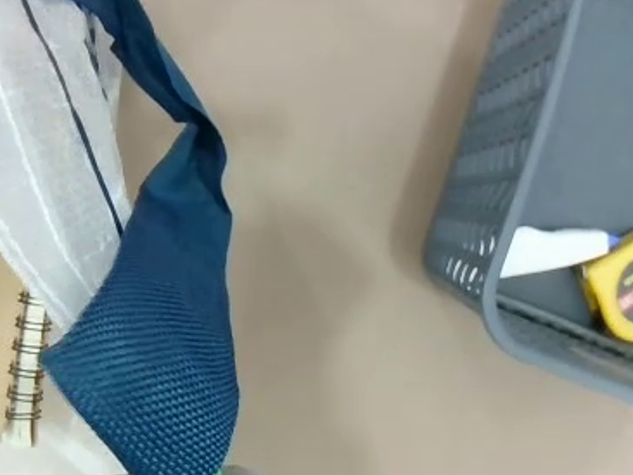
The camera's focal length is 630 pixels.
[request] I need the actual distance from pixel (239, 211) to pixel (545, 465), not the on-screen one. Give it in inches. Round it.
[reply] 9
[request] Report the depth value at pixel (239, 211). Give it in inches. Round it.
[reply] 13
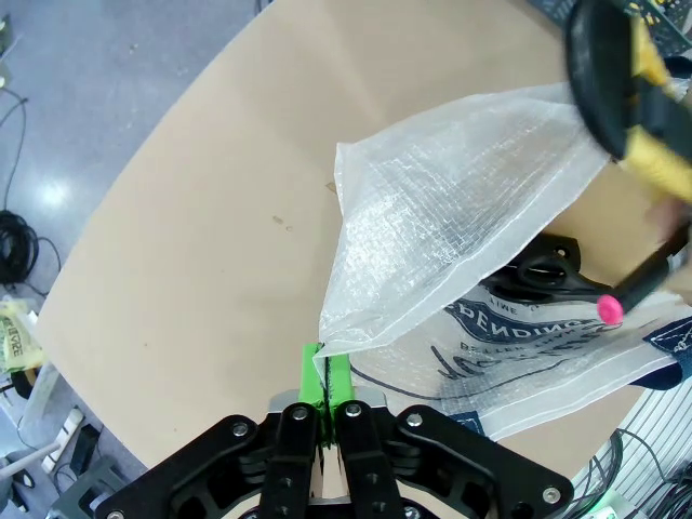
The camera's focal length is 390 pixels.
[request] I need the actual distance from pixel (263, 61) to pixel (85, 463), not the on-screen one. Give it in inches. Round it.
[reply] 71
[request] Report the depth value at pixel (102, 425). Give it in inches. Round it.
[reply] 52
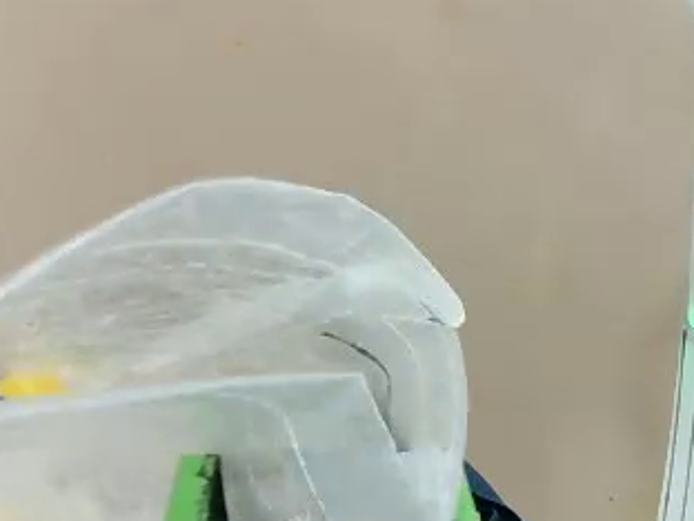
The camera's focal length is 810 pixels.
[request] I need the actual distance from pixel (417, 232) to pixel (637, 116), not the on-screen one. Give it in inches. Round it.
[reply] 11
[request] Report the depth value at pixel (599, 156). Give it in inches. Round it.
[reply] 23
